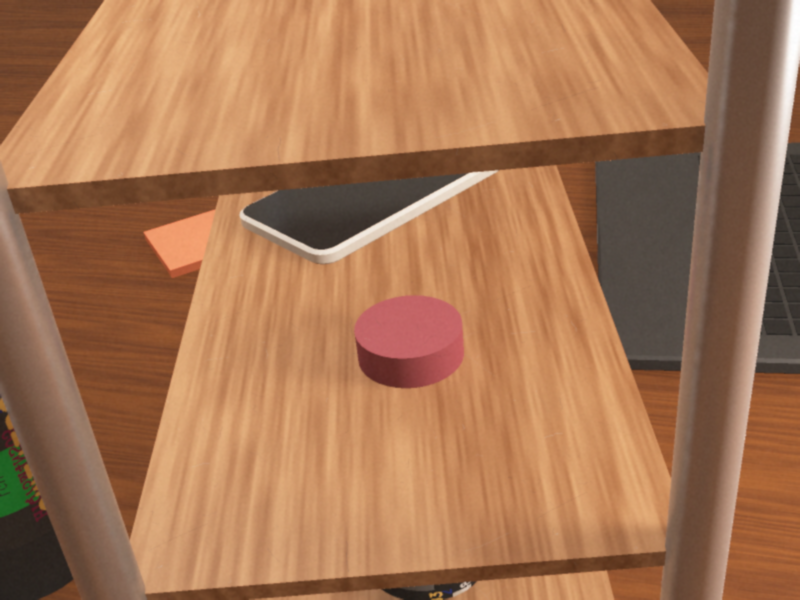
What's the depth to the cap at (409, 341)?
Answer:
~0.40 meters
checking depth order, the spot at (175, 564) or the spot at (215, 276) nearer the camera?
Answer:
the spot at (175, 564)
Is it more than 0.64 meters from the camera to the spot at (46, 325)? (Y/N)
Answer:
N
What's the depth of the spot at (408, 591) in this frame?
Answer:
~0.49 meters
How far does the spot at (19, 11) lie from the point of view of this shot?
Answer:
~1.46 meters
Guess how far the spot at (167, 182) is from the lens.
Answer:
~0.24 meters
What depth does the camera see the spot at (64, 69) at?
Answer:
~0.31 meters
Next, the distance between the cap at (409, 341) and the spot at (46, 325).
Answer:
~0.17 meters
